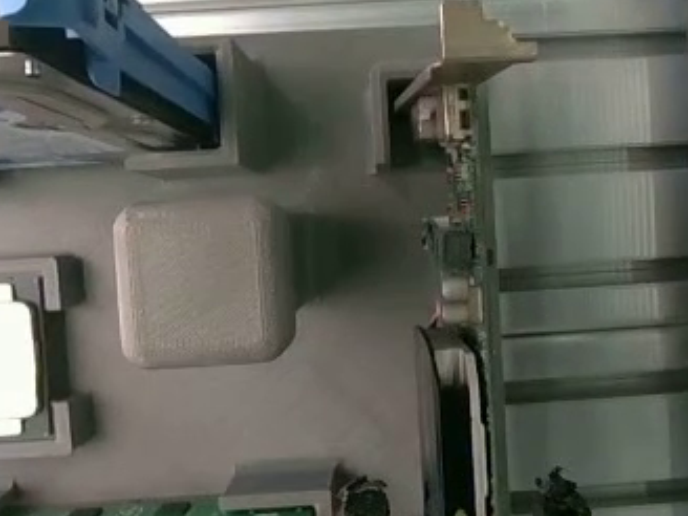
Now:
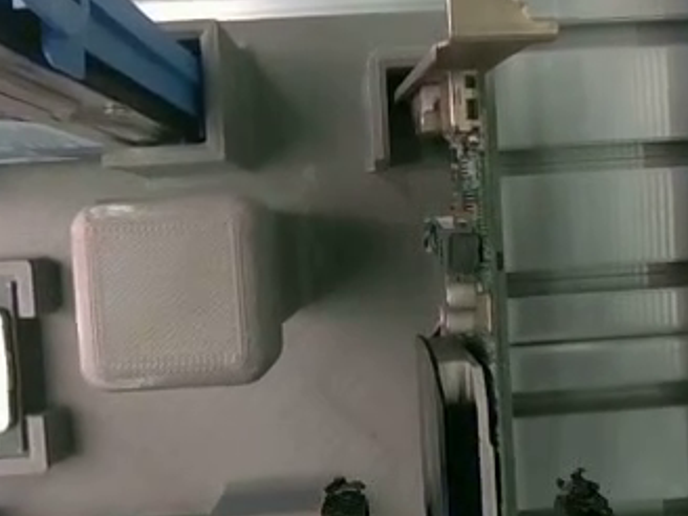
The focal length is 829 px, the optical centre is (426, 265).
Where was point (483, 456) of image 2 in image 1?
[475, 434]
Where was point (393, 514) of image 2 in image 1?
[393, 494]
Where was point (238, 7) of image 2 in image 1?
[248, 21]
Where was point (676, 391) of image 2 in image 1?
[657, 379]
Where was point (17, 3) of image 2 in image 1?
[70, 33]
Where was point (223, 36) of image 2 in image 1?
[236, 51]
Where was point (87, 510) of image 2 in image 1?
[108, 490]
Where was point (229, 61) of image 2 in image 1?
[242, 73]
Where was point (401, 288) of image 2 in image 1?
[401, 283]
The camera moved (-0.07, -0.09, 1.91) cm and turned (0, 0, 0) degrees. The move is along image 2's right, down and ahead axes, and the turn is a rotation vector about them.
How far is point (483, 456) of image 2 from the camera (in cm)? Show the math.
In image 1: (475, 434)
Lens distortion: small
Corrected for the turn = (475, 434) rotated by (0, 0, 0) degrees = (475, 434)
Parallax in y = 434 - 456 = -22 px
Pixels from centre = 434 - 265 = 169 px
Depth = (focal length * move down - pixels from centre * move ahead) / parallax = (829 * (-0.09) - 169 * 1.91) / (-22) = (-74.61 - 322.79) / (-22) = -397.4 / (-22) = 18.1 cm
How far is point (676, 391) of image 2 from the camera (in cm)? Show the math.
In image 1: (657, 379)
Lens distortion: small
Corrected for the turn = (657, 379) rotated by (0, 0, 0) degrees = (657, 379)
Parallax in x = 657 - 676 = -19 px
Pixels from centre = 657 - 426 = 231 px
Depth = (focal length * move right - pixels from centre * move ahead) / parallax = (829 * (-0.07) - 231 * 1.91) / (-19) = (-58.03 - 441.21) / (-19) = -499.24 / (-19) = 26.3 cm
